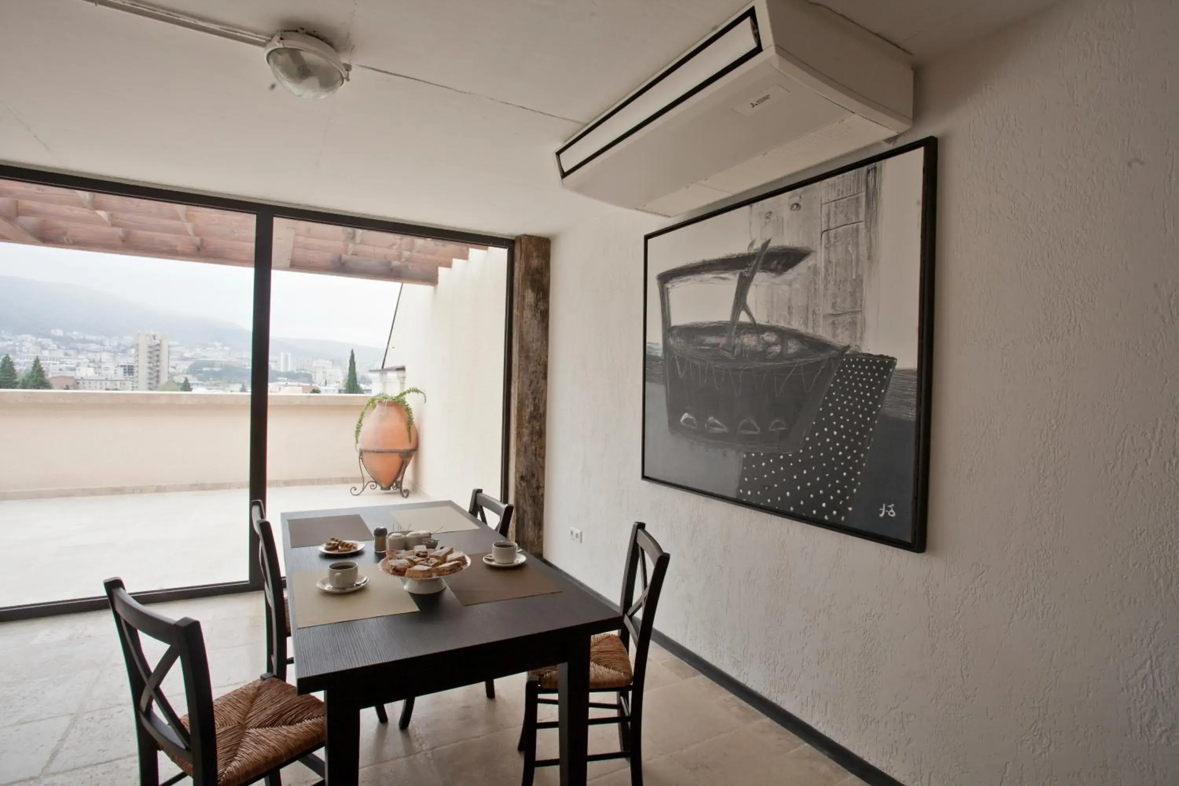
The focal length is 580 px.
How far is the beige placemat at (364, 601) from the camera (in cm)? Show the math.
Opposite edges: (290, 615), (413, 597)
Physical size ≈ 34.7 cm
Size in pixels = √((413 - 290)² + (615 - 597)²) = 124 px
Distance = focal length · physical size / size in pixels = 580 · 34.7 / 124 = 162.3 cm
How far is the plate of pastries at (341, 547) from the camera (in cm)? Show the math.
Opposite edges: (319, 547), (363, 547)
Physical size ≈ 15.8 cm
Size in pixels = 363 - 319 = 44 px
Distance = focal length · physical size / size in pixels = 580 · 15.8 / 44 = 208.3 cm
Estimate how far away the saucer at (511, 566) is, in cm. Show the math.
Opposite edges: (482, 560), (527, 559)
Physical size ≈ 15.3 cm
Size in pixels = √((527 - 482)² + (560 - 559)²) = 45 px
Distance = focal length · physical size / size in pixels = 580 · 15.3 / 45 = 197.2 cm
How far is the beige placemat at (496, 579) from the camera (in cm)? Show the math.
Opposite edges: (456, 598), (558, 583)
Physical size ≈ 32.3 cm
Size in pixels = √((558 - 456)² + (598 - 583)²) = 103 px
Distance = focal length · physical size / size in pixels = 580 · 32.3 / 103 = 181.9 cm
